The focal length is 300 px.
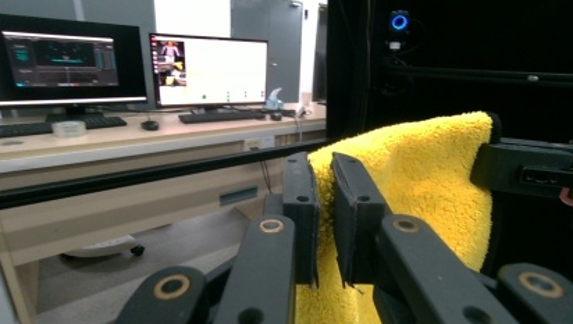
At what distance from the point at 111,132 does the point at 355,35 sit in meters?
1.090

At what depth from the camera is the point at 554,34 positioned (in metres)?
0.908

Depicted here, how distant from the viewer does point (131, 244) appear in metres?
1.603

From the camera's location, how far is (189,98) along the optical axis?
1.597 meters

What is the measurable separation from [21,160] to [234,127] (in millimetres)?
777

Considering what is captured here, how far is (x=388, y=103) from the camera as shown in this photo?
142.3cm

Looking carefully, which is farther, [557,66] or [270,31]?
[270,31]

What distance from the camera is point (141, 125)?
131.5 centimetres

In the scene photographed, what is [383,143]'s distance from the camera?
0.148 m

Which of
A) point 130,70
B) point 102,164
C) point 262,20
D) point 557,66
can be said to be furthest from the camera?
point 262,20

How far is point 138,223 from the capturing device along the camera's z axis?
4.226ft

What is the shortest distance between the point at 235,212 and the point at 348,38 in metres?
1.393

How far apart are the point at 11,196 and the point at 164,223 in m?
0.666

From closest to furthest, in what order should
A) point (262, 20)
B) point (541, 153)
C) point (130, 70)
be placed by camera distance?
point (541, 153)
point (130, 70)
point (262, 20)

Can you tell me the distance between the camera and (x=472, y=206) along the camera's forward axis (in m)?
0.166

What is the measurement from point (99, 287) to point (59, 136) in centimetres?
74.6

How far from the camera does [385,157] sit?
0.148m

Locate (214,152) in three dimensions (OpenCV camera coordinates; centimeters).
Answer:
(-32.1, -4.4, 135.8)

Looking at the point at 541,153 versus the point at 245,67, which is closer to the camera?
the point at 541,153

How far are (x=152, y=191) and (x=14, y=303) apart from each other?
0.595 m

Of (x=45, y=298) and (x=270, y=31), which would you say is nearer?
(x=45, y=298)

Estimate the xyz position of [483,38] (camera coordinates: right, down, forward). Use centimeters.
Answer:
(70.4, -44.3, 106.6)

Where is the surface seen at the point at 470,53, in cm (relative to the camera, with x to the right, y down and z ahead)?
(68.5, -40.4, 110.9)
